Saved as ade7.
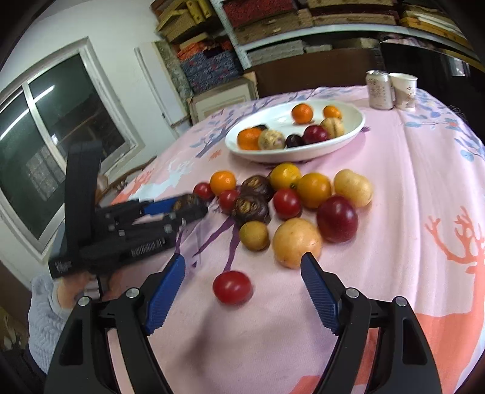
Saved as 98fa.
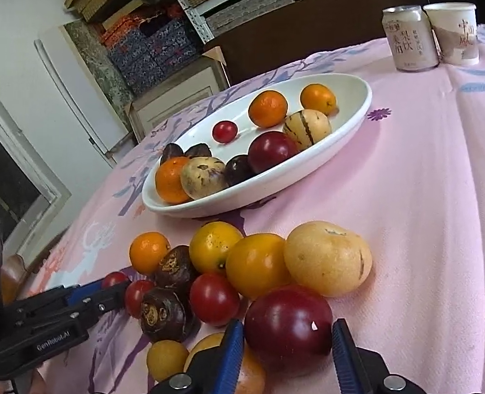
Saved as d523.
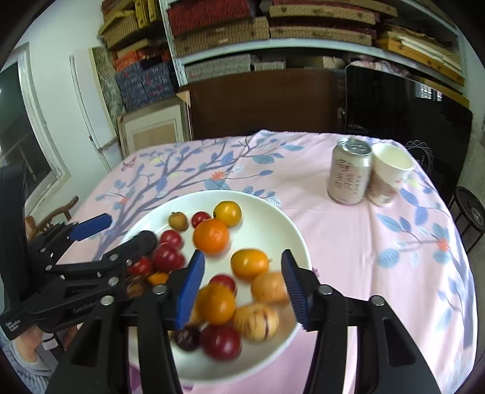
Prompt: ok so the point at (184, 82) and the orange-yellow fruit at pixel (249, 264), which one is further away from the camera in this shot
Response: The point at (184, 82).

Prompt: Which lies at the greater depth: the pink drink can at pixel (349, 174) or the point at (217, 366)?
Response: The pink drink can at pixel (349, 174).

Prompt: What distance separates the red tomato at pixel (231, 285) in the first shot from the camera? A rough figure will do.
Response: ~138 millimeters.

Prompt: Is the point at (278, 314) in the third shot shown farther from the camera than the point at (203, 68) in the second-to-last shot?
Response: No.

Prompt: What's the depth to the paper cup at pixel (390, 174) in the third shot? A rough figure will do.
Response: ~198 millimeters.

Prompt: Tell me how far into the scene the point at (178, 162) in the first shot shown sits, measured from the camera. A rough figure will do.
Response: ~430 millimeters.

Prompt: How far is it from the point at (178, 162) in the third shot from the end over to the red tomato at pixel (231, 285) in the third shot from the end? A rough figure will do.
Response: ~369 millimeters.

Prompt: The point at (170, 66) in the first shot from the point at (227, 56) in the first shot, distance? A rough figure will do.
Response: ~537 millimeters.

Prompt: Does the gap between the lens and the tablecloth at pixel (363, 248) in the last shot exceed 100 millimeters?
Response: Yes.

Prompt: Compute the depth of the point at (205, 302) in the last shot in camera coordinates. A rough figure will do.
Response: ~142 millimeters.

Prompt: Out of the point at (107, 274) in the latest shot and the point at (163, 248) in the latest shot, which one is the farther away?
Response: The point at (163, 248) in the latest shot.

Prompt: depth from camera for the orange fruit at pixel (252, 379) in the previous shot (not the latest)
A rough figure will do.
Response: ~110 millimeters.

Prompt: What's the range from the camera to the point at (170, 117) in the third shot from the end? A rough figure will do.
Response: ~1363 millimeters.

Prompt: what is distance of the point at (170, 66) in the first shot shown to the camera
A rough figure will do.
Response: ~1191 millimeters.

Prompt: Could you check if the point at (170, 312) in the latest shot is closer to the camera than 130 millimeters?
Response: Yes.

